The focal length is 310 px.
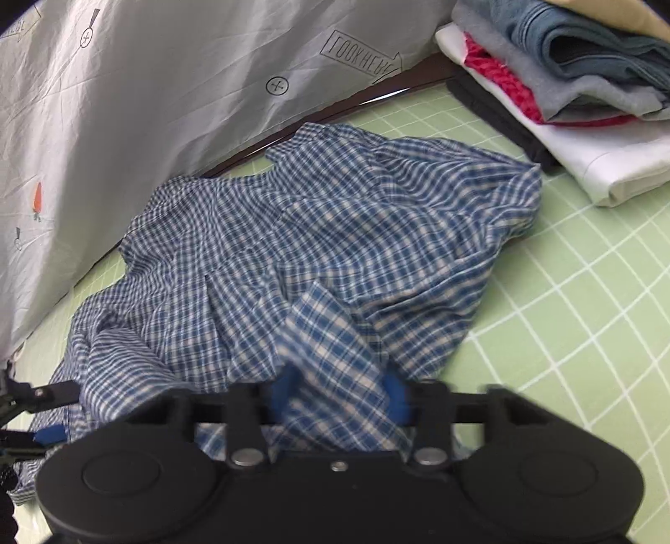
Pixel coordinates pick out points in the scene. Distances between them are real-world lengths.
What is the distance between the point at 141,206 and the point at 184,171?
96mm

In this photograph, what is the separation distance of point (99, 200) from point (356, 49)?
1.393ft

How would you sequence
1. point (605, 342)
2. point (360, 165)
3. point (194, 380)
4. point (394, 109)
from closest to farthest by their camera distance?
point (605, 342) < point (194, 380) < point (360, 165) < point (394, 109)

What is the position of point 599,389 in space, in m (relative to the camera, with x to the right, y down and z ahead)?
(0.170, 0.066, 0.143)

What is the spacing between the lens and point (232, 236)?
11.96 inches

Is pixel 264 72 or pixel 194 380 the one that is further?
pixel 264 72

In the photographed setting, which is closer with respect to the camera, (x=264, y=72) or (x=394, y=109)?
(x=264, y=72)

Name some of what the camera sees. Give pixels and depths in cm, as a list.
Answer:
- green grid-lined sheet (586, 293): 18.0 cm
- wrinkled grey printed cloth (166, 85): 27.6 cm
- crumpled blue plaid shirt (315, 235): 26.1 cm

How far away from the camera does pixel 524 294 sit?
0.198 meters

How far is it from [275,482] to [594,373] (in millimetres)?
208

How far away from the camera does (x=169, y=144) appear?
34.8cm

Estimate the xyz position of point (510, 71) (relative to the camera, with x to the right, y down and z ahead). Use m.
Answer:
(0.180, -0.234, 0.233)

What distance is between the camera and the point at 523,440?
54 millimetres

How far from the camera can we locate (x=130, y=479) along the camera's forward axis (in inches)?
1.58

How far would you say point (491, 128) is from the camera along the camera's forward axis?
1.029ft

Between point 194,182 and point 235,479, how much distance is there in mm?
409

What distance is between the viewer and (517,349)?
179mm

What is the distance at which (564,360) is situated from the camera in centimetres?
16.3
